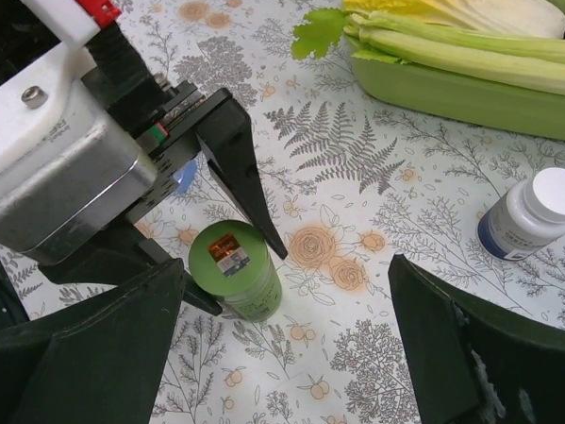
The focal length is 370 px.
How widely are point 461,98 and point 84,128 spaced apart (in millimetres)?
340

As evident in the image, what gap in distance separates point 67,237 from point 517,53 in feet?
1.114

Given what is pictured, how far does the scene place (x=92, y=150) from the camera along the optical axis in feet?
0.297

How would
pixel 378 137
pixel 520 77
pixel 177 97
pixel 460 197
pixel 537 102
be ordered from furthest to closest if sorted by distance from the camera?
pixel 378 137 > pixel 460 197 > pixel 537 102 > pixel 520 77 > pixel 177 97

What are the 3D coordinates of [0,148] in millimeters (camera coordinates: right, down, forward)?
(-65, -14, 86)

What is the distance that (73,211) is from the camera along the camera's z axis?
10.0 centimetres

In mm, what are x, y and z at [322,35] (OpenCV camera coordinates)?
(36, -162, 341)

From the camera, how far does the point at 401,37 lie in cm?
30.3

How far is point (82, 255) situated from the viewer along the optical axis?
5.80 inches

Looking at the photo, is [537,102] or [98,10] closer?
[98,10]

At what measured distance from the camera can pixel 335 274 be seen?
0.327 metres

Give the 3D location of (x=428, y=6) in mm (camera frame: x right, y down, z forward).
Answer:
(124, -174, 312)

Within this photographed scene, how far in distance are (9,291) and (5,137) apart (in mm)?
328

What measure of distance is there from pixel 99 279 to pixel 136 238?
40mm

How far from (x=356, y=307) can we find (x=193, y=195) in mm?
189

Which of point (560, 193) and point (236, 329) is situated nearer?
point (560, 193)

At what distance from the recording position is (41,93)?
9.0cm

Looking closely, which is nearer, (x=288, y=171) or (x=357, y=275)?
(x=357, y=275)

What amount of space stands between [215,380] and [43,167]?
0.254 metres

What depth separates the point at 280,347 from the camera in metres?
0.303

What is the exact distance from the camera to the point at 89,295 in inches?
13.13

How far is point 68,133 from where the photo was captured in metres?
0.089

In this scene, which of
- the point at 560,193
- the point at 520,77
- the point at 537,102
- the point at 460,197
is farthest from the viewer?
the point at 460,197
